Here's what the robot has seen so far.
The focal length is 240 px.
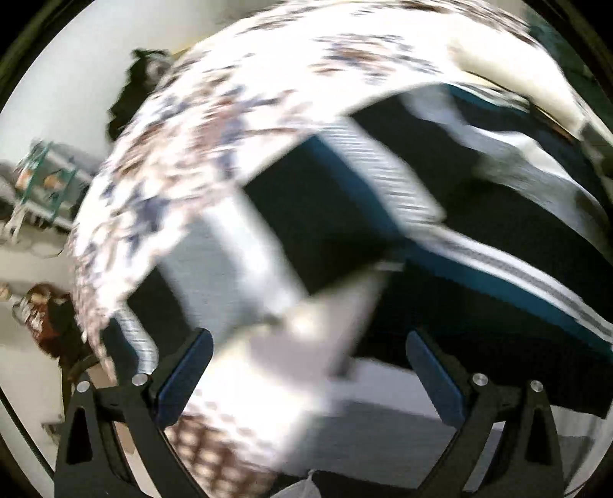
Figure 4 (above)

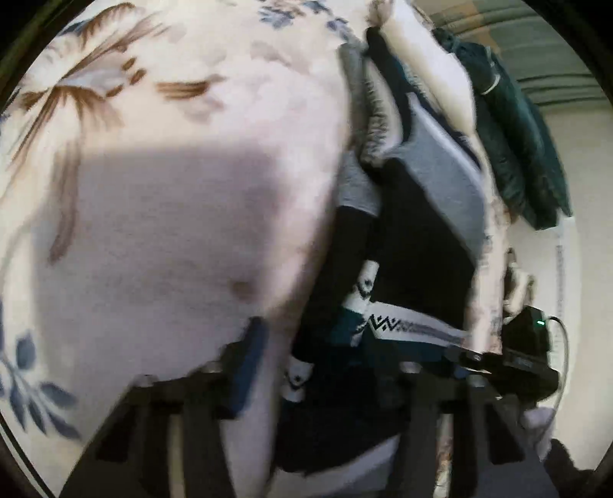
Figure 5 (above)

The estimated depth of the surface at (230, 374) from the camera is 7.2 cm.
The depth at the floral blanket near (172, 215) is 7.9 cm.
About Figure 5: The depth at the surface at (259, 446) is 9.5 cm.
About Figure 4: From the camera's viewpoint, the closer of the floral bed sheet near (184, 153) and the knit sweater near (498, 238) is the knit sweater.
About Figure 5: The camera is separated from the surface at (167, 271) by 7.8 cm.
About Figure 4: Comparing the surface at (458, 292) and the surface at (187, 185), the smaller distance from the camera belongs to the surface at (458, 292).
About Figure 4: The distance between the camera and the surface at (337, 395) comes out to 15.1 cm.
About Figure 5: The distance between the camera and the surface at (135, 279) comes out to 6.9 cm.
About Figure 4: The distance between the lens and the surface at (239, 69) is 29.5 cm.
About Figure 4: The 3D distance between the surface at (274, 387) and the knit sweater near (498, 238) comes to 22.4 cm.
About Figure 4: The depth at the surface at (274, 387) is 16.0 cm.
